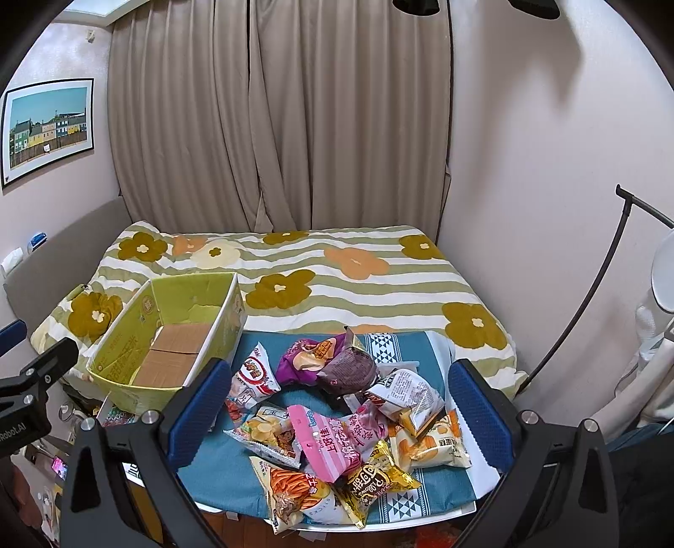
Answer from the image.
Give me the depth of the flowered striped quilt near x=358, y=287. Reply in plain English.
The distance between the lens and the flowered striped quilt near x=358, y=287 is 101.3 cm.
At what distance from the camera does the teal cloth near x=236, y=464 appear? Reply in plain English.
The teal cloth near x=236, y=464 has a depth from the camera of 30.9 cm.
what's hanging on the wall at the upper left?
framed picture of a row of houses
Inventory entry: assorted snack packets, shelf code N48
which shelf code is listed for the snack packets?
The snack packets are listed under shelf code N48.
How much distance lies between the point at x=454, y=449 and the teal cloth near x=236, y=464, point to point? Reply in plain English.
Straight-line distance, the point at x=454, y=449 to the teal cloth near x=236, y=464: 32.1 cm.
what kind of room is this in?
It's a bedroom, with a bed and drawn curtains behind the work area.
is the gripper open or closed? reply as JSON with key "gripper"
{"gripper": "open"}
